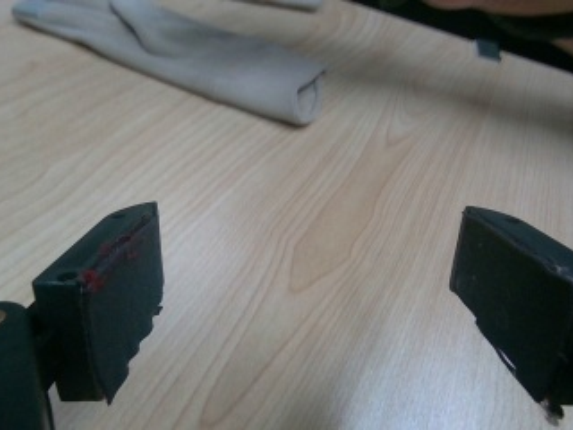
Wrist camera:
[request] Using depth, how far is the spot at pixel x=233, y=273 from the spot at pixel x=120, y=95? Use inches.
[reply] Just about 5.9 inches.
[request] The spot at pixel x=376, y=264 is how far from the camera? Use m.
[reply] Close to 0.175 meters.
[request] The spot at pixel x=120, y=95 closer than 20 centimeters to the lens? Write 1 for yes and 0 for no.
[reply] 0
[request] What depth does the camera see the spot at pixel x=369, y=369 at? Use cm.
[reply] 13.9 centimeters.
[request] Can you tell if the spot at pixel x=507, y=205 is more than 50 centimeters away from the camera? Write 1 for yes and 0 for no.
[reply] 0
